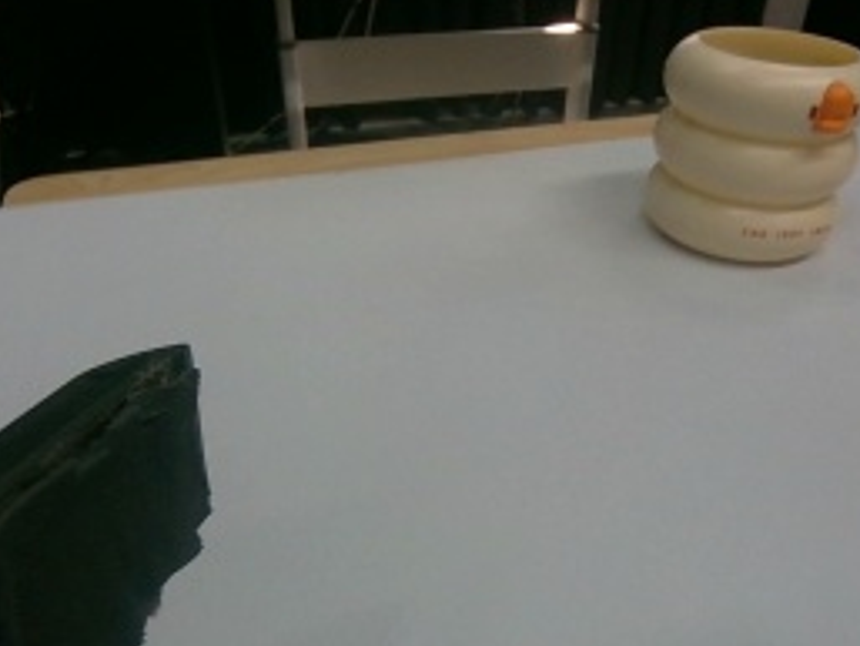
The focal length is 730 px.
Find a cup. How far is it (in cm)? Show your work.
Position in the image: (771, 88)
Edges: (658, 127), (856, 160)
Apparent size = sqrt((856 - 658)^2 + (160 - 127)^2) = 201 px
Actual size ≈ 9.7 cm
Depth = focal length * actual size / apparent size = 730 * 9.7 / 201 = 35.2 cm
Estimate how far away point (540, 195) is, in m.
0.44
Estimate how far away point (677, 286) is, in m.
0.36
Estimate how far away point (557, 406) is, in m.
0.28
